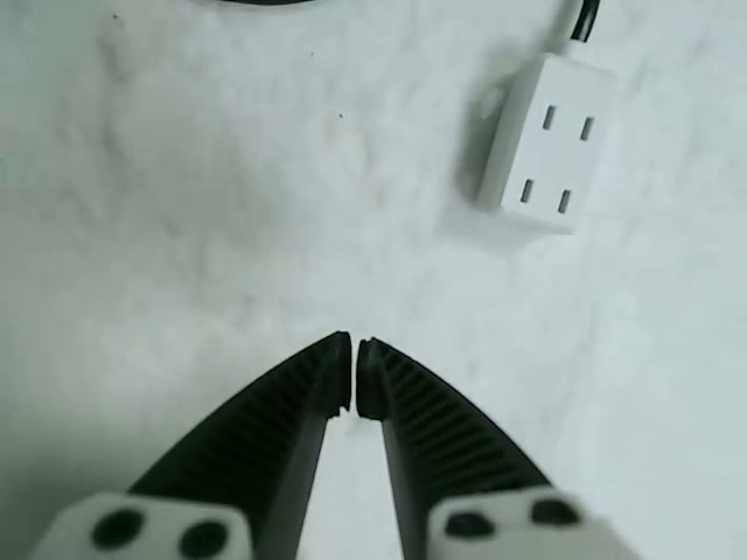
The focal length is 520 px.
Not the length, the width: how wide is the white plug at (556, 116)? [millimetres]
Best guess: 31 millimetres.
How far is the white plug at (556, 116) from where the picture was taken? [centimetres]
Looks like 15.5 centimetres.
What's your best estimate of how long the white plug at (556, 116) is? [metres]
About 0.061 metres, I think.
